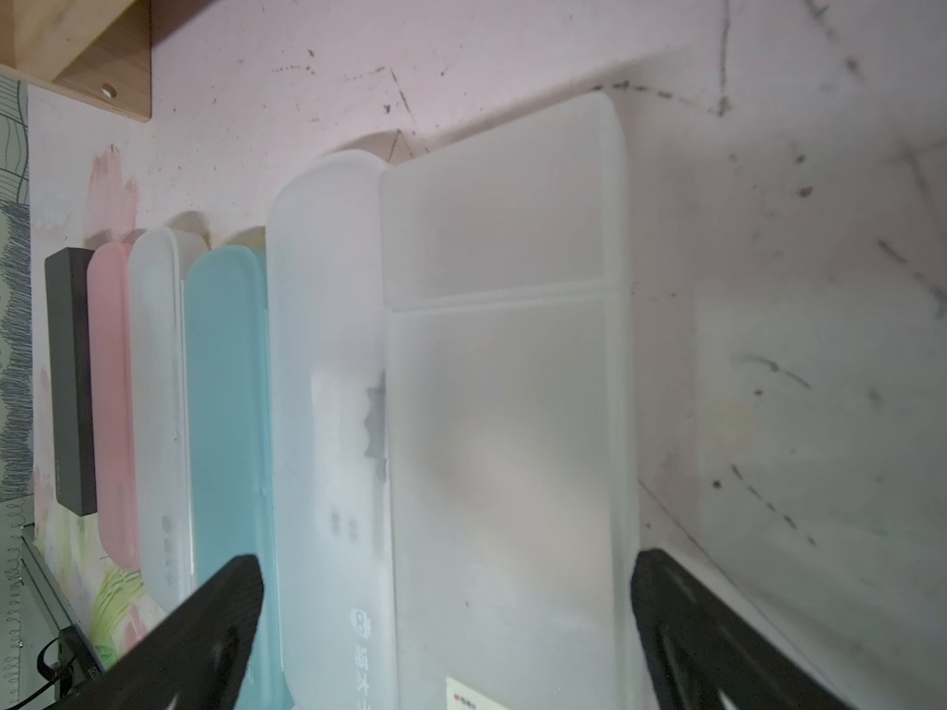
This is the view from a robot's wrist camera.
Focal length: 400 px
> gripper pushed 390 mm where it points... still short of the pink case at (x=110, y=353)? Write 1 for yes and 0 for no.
0
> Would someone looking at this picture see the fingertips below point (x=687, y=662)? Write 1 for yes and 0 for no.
0
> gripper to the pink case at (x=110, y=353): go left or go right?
Left
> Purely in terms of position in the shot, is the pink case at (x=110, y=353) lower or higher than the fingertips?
Higher
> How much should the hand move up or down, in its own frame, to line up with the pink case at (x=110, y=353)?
43 mm down
